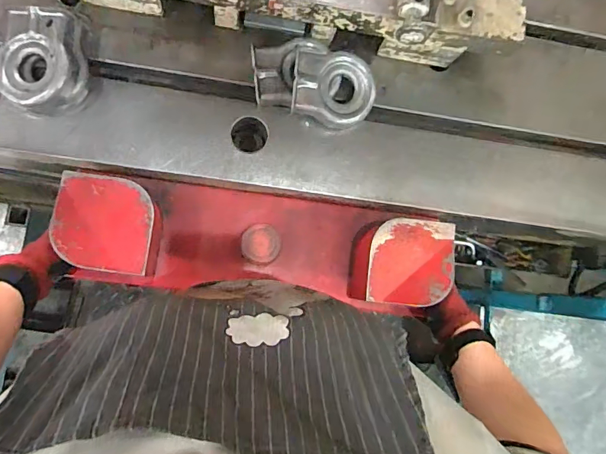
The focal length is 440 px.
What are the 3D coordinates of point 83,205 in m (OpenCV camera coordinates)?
(-0.272, -0.027, 0.538)

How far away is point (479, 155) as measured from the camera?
67.9 cm

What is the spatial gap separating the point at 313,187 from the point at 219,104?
179 mm

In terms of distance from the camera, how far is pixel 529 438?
1.454ft

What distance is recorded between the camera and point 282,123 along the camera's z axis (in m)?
0.63

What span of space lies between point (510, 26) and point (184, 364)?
590 mm

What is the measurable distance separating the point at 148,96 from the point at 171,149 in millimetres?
86

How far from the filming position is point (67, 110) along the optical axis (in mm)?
580

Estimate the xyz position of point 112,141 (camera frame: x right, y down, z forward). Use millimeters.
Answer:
(-257, -115, 585)

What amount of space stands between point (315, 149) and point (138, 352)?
17.10 inches

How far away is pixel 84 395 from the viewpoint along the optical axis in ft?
0.78

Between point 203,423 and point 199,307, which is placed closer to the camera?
point 203,423

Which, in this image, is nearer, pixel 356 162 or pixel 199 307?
pixel 199 307

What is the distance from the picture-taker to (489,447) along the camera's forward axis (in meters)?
0.25

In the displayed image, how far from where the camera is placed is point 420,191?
2.205 ft

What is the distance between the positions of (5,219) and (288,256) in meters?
0.65

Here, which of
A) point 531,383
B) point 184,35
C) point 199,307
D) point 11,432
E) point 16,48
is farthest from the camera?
point 531,383

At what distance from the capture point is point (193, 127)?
0.61m

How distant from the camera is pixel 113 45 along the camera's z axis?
0.59m

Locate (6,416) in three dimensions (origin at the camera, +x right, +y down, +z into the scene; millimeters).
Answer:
(-152, 97, 221)

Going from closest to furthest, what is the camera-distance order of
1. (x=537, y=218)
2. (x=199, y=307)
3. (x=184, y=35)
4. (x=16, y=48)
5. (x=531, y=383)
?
1. (x=199, y=307)
2. (x=16, y=48)
3. (x=184, y=35)
4. (x=537, y=218)
5. (x=531, y=383)

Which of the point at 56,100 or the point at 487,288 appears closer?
the point at 56,100

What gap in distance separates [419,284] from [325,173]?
0.667 feet
